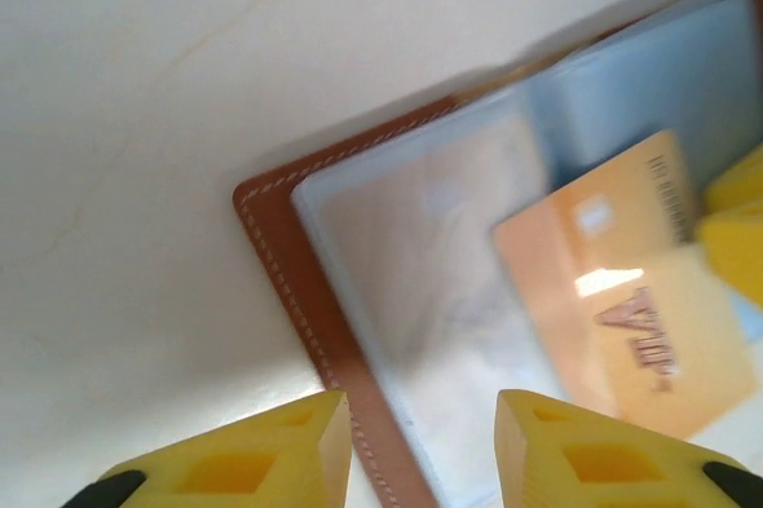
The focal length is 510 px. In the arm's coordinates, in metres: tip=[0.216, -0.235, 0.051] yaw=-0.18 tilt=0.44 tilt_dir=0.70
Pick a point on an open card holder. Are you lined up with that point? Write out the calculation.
Open card holder: pixel (286, 254)
Where the gripper would land: (378, 345)
Gap right in the picture ≈ -0.022 m
Gap up in the picture ≈ 0.025 m
Picture right, in the arm's axes = (cos(yaw), sin(yaw)) = (cos(-0.18), sin(-0.18)) = (0.984, -0.179)
Picture up, in the arm's axes = (-sin(yaw), cos(yaw)) = (0.179, 0.984)
Move = gap right × picture right + gap up × picture up = -0.022 × (0.984, -0.179) + 0.025 × (0.179, 0.984) = (-0.017, 0.029) m
Goal = tip + move = (0.216, -0.235) + (-0.017, 0.029) = (0.199, -0.206) m
Length of the move = √((-0.017)² + 0.029²) = 0.034 m
Lined up (within 0.02 m)? 0.034 ≥ 0.02, so no
